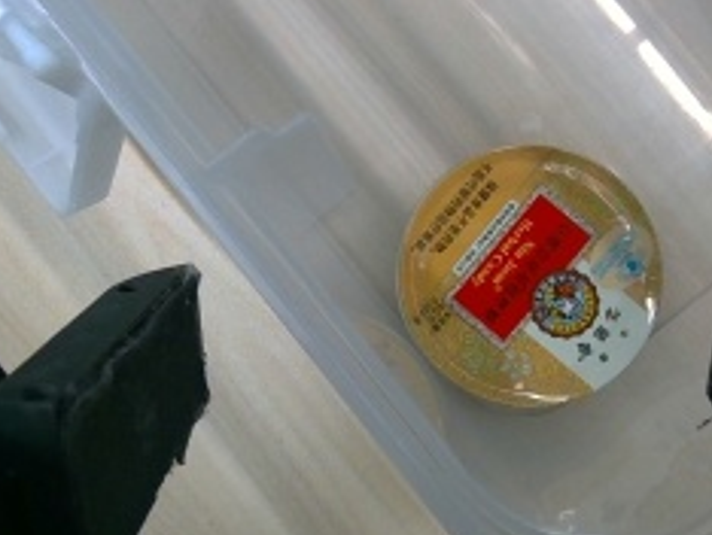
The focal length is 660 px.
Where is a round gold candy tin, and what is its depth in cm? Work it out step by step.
Location: (527, 275)
Edge pixels: (400, 276), (658, 276)
Size in pixels = 658 - 400 = 258 px
Physical size: about 6.7 cm
Distance = focal length * physical size / size in pixels = 660 * 6.7 / 258 = 17.1 cm
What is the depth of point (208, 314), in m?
0.202
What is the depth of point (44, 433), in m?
0.062
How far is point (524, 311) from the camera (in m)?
0.172
